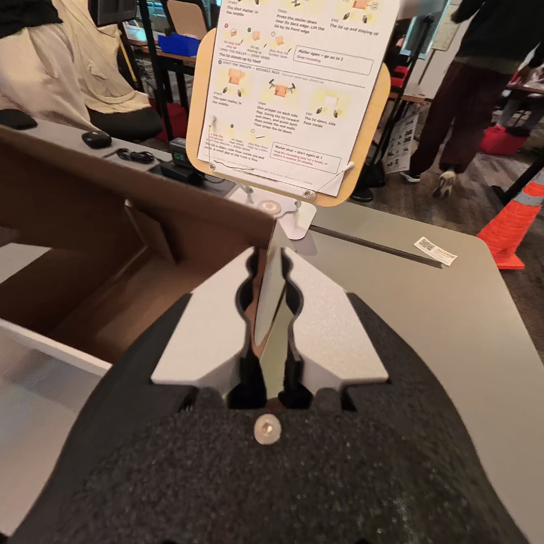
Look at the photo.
distance camera to the spot at (142, 39)	204 cm.
farther one between the spot at (5, 336) and the spot at (200, 435)	The spot at (5, 336).
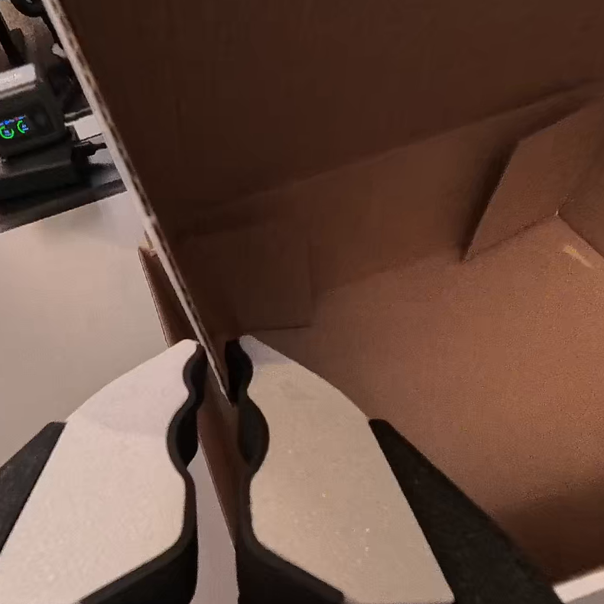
distance camera to the spot at (422, 395)	32 cm.
farther one between the spot at (285, 509) and the spot at (159, 3)	The spot at (159, 3).
